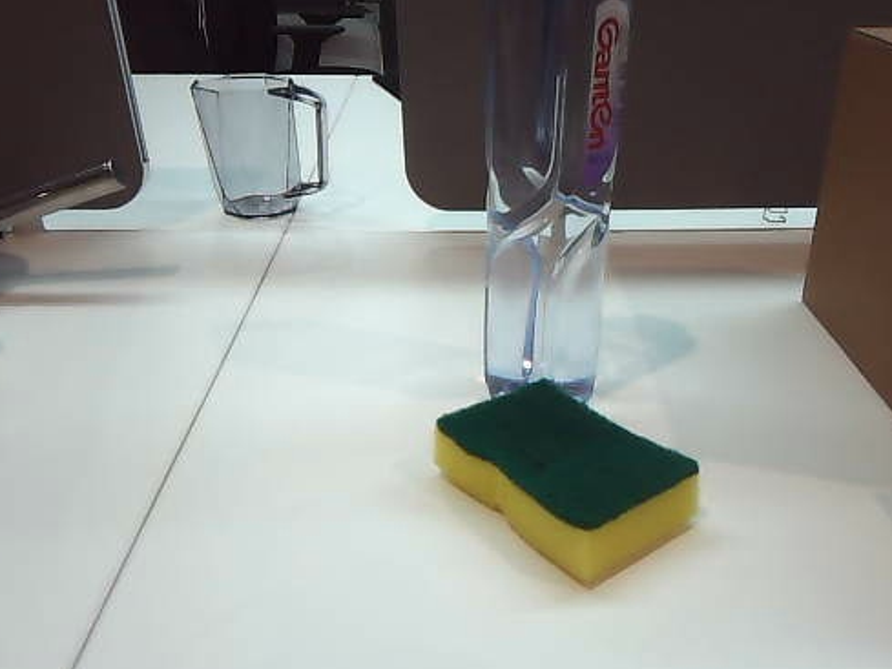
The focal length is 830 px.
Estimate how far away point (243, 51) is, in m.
2.609
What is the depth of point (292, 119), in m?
0.677
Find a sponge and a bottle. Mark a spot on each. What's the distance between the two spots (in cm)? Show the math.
Sponge: pixel (570, 476), depth ≈ 34.6 cm
Bottle: pixel (548, 185), depth ≈ 38.4 cm
Difference across the image ≈ 13.3 cm
Depth difference = 38.4 − 34.6 = 3.8 cm
Straight-line distance = √(difference across the image² + depth difference²) = √(13.3² + 3.8²) = 13.8 cm
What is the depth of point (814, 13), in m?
0.611
